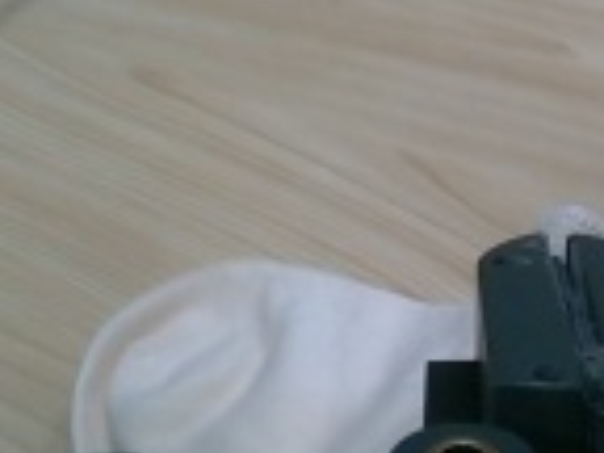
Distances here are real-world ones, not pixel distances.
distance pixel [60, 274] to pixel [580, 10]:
18 centimetres.
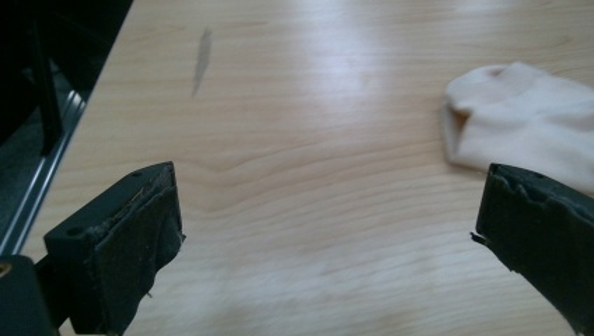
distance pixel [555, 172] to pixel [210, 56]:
23 centimetres.
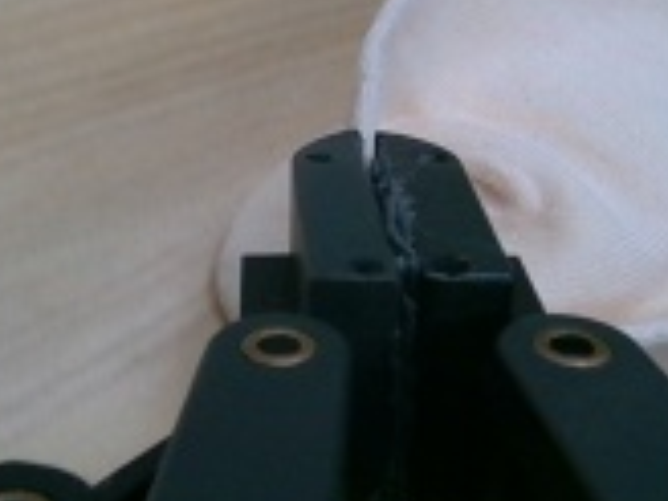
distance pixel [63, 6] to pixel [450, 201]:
11 centimetres.
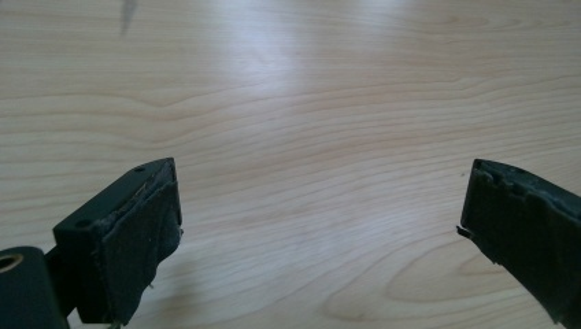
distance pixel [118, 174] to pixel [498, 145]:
22 centimetres.
